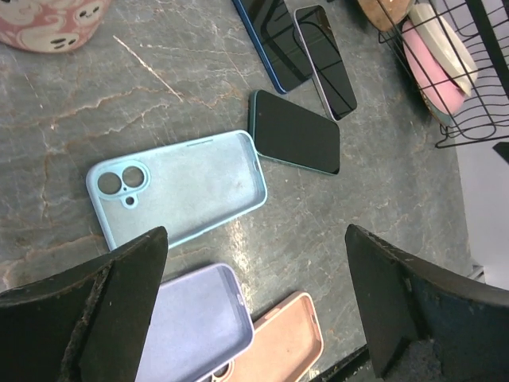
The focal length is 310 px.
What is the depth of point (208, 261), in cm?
27.1
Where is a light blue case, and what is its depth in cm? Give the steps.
Pixel: (203, 182)
Edges: (166, 146), (189, 239)
Span in pixels = √((189 − 166)² + (239 − 146)²) = 96 px
Actual span ≈ 7.7 cm
Distance = focal length × actual span ÷ span in pixels = 310 × 7.7 ÷ 96 = 24.9 cm
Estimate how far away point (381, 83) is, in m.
0.514
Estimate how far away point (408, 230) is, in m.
0.520
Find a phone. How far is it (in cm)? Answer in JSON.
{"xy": [290, 134], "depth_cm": 34.3}
